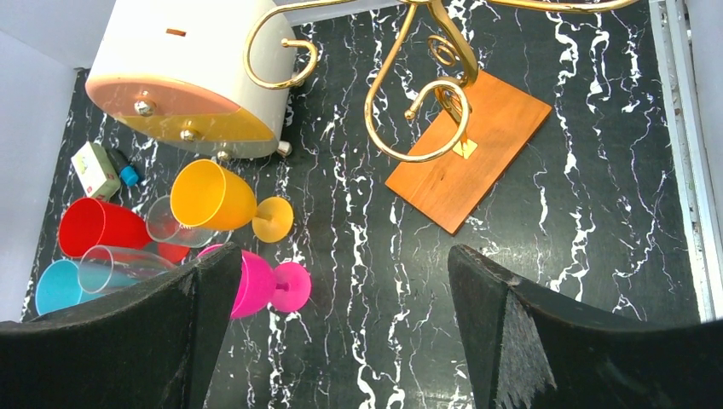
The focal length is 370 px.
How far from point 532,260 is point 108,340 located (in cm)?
47.4

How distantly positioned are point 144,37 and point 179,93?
7.4 centimetres

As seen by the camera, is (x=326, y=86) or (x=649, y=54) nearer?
(x=649, y=54)

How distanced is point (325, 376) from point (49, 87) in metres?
0.882

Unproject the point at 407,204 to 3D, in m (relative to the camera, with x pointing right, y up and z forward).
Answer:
(0.066, 0.005, 0.530)

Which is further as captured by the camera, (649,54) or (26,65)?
(26,65)

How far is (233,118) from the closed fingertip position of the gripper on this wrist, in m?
0.365

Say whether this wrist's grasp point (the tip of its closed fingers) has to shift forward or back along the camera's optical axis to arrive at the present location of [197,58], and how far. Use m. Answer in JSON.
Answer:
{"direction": "forward", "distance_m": 0.259}

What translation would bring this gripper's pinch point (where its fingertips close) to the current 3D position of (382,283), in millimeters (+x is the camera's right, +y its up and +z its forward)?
(36, -87, 366)

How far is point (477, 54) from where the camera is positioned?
1.803 feet

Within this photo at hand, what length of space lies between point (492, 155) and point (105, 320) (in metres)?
0.481

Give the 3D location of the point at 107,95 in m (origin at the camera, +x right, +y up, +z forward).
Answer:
(-0.313, 0.138, 0.448)

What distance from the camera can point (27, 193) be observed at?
772 millimetres

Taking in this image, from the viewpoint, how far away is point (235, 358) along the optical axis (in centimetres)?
56.0

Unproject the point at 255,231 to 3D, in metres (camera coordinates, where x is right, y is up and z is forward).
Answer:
(-0.172, -0.037, 0.596)

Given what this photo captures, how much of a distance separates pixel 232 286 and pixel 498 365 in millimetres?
95

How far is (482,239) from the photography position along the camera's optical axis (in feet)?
1.598

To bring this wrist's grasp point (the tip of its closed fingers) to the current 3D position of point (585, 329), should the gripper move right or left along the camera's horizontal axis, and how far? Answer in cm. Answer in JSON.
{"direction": "right", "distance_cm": 4.5}

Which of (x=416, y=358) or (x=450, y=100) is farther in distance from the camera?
(x=416, y=358)

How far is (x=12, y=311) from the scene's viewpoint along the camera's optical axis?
28.71 inches

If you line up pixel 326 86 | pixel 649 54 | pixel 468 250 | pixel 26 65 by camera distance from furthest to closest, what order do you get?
pixel 26 65
pixel 326 86
pixel 649 54
pixel 468 250

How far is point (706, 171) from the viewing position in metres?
0.432

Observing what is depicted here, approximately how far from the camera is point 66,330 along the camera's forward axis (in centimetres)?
6.1

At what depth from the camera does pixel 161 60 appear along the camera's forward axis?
0.399 metres

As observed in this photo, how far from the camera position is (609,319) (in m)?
0.071

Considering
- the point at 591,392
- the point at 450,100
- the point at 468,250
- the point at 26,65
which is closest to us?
the point at 591,392

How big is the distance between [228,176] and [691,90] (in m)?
0.579
